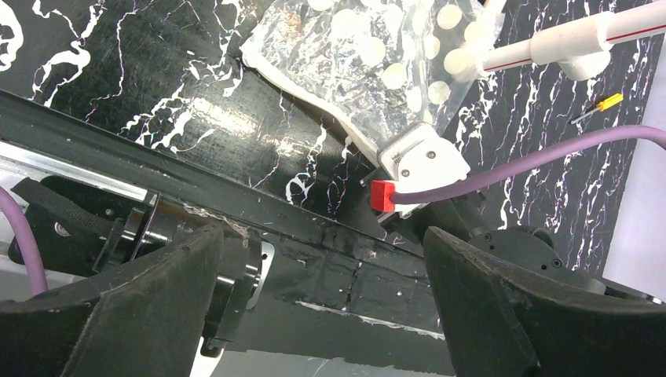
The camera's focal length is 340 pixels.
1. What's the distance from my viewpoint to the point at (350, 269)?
~40.1 cm
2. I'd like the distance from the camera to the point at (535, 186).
~56.8 cm
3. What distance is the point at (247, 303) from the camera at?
~19.9 cm
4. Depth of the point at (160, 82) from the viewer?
~28.8 cm
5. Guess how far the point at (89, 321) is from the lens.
~6.7 cm
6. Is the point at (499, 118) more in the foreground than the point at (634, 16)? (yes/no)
no
